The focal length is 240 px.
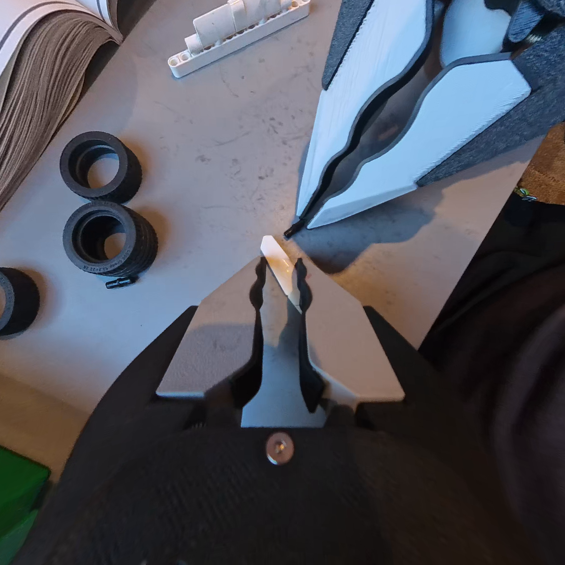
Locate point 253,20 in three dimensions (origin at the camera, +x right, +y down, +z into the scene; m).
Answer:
(-0.019, -0.167, 0.151)

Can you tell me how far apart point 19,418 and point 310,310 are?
0.200 meters

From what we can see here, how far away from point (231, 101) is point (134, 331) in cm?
16.6

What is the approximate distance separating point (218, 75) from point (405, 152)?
14.2cm

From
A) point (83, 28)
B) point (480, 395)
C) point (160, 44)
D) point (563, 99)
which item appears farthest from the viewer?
point (480, 395)

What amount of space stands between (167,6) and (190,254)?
0.571 ft

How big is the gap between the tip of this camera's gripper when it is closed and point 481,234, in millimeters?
131

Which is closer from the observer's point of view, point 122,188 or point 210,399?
point 210,399

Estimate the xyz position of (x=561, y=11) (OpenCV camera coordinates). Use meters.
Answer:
(0.078, -0.076, 0.066)

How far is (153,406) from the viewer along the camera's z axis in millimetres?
61

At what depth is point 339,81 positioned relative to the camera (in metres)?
0.103

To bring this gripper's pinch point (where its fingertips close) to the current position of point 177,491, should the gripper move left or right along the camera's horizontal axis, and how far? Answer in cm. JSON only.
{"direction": "left", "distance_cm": 1.9}

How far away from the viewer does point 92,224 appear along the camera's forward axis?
5.56 inches

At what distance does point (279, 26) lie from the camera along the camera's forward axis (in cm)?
16.1

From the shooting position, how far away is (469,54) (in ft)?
0.308

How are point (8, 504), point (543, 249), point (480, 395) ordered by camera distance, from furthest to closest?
point (543, 249) → point (480, 395) → point (8, 504)

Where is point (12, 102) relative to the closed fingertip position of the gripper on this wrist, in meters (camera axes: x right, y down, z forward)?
(-0.152, -0.087, -0.018)

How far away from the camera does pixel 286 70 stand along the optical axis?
0.162 meters

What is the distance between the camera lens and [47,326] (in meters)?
0.153

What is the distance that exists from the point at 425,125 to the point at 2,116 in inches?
8.69

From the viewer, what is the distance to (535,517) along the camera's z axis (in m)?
0.143

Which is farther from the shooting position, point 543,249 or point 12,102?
point 543,249

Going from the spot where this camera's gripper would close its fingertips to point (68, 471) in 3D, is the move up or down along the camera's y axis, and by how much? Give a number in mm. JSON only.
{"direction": "down", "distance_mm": 55}

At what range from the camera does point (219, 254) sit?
15.5 centimetres

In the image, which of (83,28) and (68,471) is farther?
(83,28)

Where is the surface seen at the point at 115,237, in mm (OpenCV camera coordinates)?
(-110, -29, 156)

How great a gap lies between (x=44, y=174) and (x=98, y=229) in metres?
0.060
